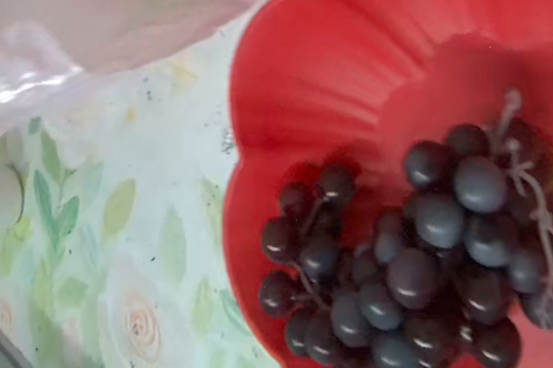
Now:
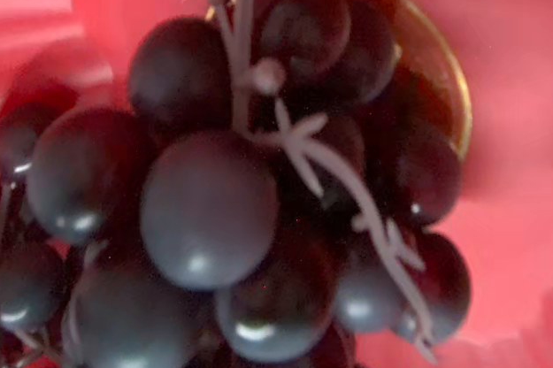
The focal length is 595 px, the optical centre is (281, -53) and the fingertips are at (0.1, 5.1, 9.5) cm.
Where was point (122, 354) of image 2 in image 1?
[434, 226]
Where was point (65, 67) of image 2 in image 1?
[356, 154]
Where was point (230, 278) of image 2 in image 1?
[488, 209]
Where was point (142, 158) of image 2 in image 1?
[453, 169]
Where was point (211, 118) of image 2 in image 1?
[484, 154]
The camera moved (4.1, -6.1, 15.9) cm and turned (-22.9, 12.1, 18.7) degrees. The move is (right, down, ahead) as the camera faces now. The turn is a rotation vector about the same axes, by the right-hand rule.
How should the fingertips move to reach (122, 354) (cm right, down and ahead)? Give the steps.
Match in image 1: (434, 226)
Lens distortion: small
Corrected for the turn = (434, 226) rotated by (22.9, -12.1, -18.7) degrees = (334, -68)
Disparity in y = -68 − 354 = -422 px
Pixels from centre = -68 − (-53) = -15 px
Depth = (focal length × move down − pixels from centre × move ahead) ÷ disparity = (595 × (-6.1) − (-15) × 15.9) ÷ (-422) = (-3629.5 − (-238.5)) ÷ (-422) = -3391 ÷ (-422) = 8.0 cm
Right of the camera ≈ -2.1 cm
Down from the camera ≈ 5.1 cm
Offset = (right, down, depth) − fingertips = (-2.1, 5.1, 8.0) − (0.1, 5.1, 9.5) = (-2.2, 0.0, -1.5) cm
Is that point where the fingertips would close? maybe
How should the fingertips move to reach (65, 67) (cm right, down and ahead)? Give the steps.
Match in image 1: (356, 154)
Lens distortion: small
Corrected for the turn = (356, 154) rotated by (22.9, -12.1, -18.7) degrees = (251, -102)
Disparity in x = 251 − 65 = 186 px
Pixels from centre = 251 − 281 = -30 px
Depth = (focal length × move right − pixels from centre × move ahead) ÷ disparity = (595 × 4.1 − (-30) × 15.9) ÷ 186 = (2439.5 − (-477)) ÷ 186 = 2916.5 ÷ 186 = 15.7 cm
Right of the camera ≈ -5.7 cm
Down from the camera ≈ 3.0 cm
Offset = (right, down, depth) − fingertips = (-5.7, 3.0, 15.7) − (0.1, 5.1, 9.5) = (-5.8, -2.1, 6.2) cm
Is that point where the fingertips would close? no
